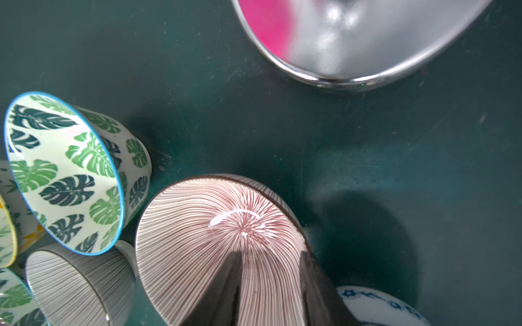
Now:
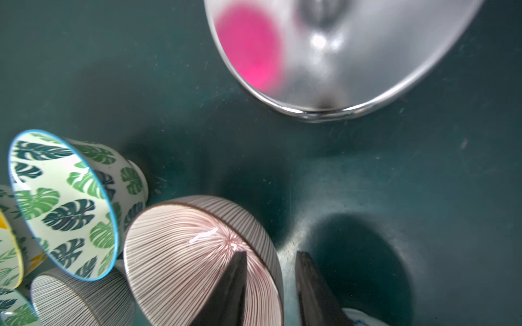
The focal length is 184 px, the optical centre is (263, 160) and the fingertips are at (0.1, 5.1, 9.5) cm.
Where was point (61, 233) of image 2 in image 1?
[59, 208]
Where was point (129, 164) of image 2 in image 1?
[133, 137]
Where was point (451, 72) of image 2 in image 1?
[474, 44]
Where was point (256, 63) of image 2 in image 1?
[273, 28]
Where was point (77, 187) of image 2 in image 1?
[76, 162]
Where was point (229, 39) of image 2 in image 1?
[246, 1]
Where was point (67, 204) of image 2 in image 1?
[66, 179]
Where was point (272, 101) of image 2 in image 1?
[288, 67]
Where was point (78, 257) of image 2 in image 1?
[77, 233]
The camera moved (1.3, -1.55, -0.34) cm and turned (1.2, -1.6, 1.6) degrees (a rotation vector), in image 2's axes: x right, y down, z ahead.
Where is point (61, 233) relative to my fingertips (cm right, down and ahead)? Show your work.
Same point in image 1: (59, 208)
Lens distortion: small, but non-square pixels can throw off triangulation
Depth by eye: about 17.6 cm
Right of the camera: about -19.5 cm
Down from the camera: about 6.6 cm
Offset = (right, down, depth) - fingertips = (-19.5, 6.6, 17.6) - (0.1, 5.1, 9.5) = (-19.6, 1.5, 8.1) cm
Would the fingertips close on that exact spot? no
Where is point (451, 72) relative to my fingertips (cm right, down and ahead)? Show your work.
Same point in image 1: (474, 44)
Lens distortion: small
Without the rotation = (474, 44) rotated by (-1.2, 1.6, -1.6) degrees = (480, 40)
Disparity in y = 40 - 72 = -32 px
Pixels from centre = 40 - 160 = -120 px
Depth = (focal length * move down - pixels from centre * move ahead) / disparity = (184 * (-1.55) - (-120) * (-0.34)) / (-32) = (-285.2 - 40.8) / (-32) = -326 / (-32) = 10.2 cm
Right of the camera: about 10.5 cm
Down from the camera: about -4.6 cm
Offset = (right, down, depth) - fingertips = (10.5, -4.6, 10.2) - (0.1, 5.1, 9.5) = (10.4, -9.7, 0.7) cm
Would the fingertips close on that exact spot? no
